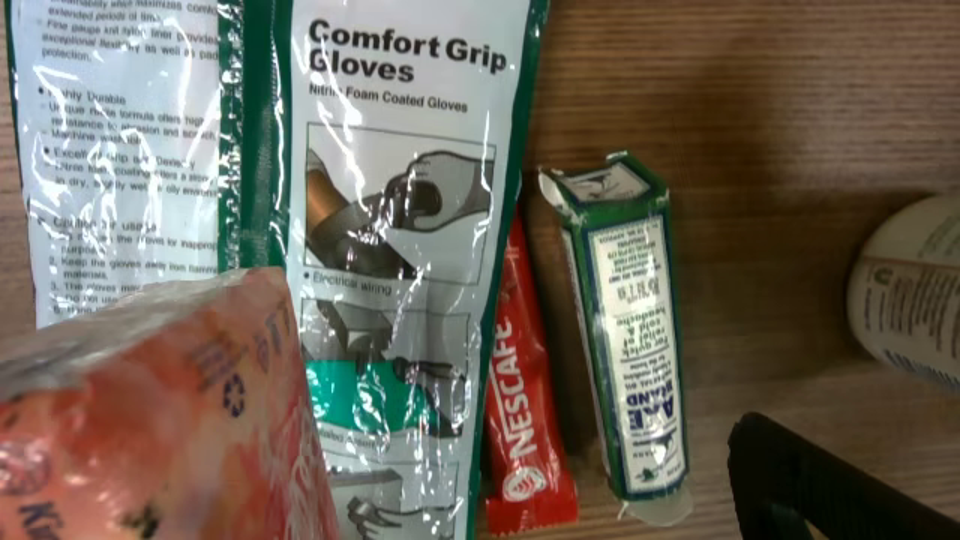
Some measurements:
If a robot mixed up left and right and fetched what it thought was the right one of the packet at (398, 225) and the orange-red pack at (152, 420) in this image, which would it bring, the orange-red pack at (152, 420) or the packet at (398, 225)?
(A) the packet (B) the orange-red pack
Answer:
(B)
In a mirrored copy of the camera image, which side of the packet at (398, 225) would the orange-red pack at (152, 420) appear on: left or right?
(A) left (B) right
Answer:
(B)
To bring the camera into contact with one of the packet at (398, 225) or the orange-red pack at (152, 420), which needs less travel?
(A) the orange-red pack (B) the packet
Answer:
(A)
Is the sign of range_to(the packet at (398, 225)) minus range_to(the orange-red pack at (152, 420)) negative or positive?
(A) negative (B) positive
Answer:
(B)
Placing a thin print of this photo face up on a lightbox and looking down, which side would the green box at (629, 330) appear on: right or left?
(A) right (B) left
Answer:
(A)
